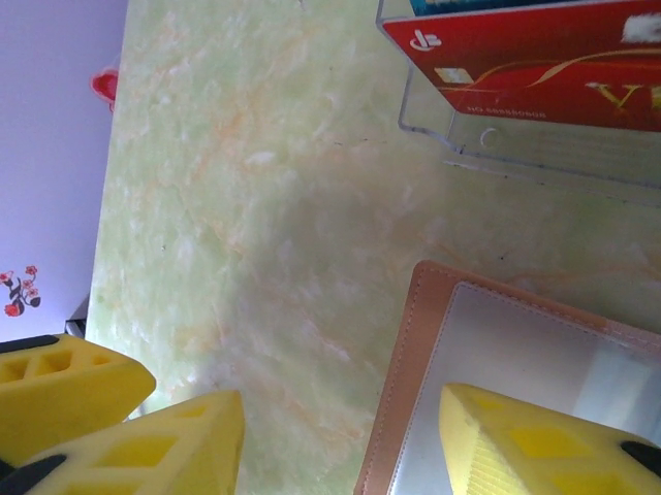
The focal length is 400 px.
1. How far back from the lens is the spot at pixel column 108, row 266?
43.8 cm
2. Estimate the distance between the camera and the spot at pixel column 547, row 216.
13.0 cm
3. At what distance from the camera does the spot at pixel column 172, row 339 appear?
32.0 cm
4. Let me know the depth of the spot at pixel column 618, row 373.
10.6 cm
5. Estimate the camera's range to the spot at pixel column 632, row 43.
8.1 cm
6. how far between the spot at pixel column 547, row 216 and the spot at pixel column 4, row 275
59.2 cm
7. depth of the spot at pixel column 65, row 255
52.3 cm
